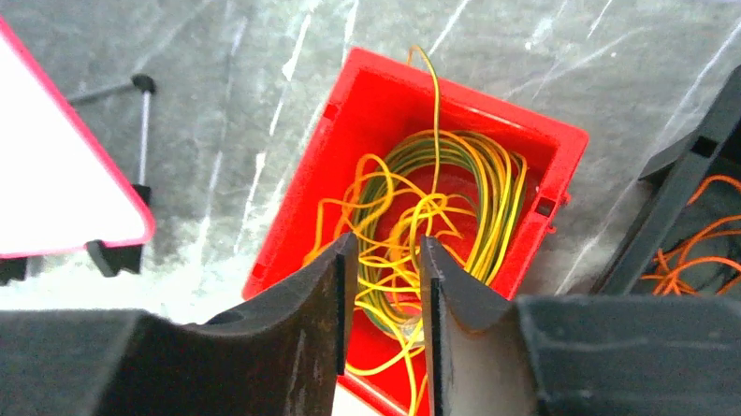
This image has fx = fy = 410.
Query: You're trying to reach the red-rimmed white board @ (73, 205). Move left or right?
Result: Left.
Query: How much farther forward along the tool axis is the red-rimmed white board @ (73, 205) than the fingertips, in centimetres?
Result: Around 9.0 centimetres.
